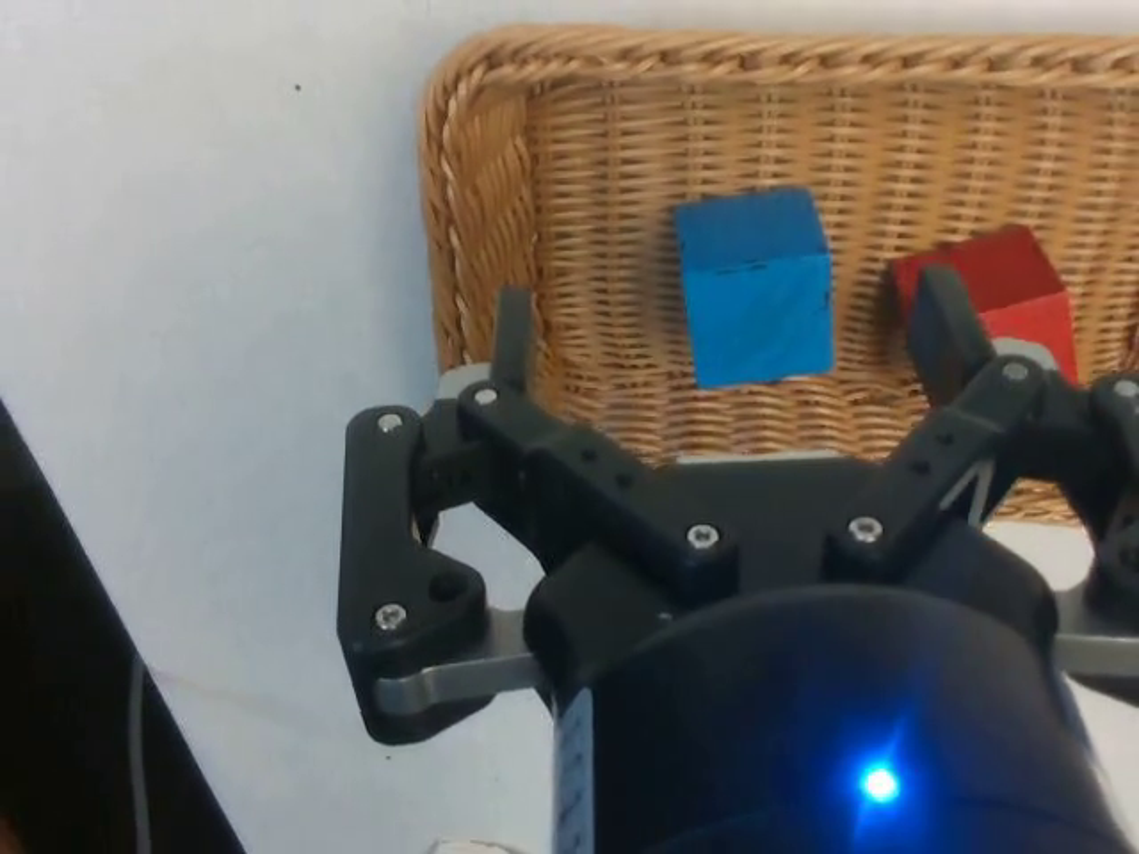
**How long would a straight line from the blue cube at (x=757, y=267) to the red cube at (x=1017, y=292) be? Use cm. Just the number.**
9.4

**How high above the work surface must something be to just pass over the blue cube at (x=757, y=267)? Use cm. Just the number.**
6.7

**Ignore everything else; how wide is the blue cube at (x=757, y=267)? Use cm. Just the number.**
4.8

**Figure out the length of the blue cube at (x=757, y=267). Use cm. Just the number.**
6.8

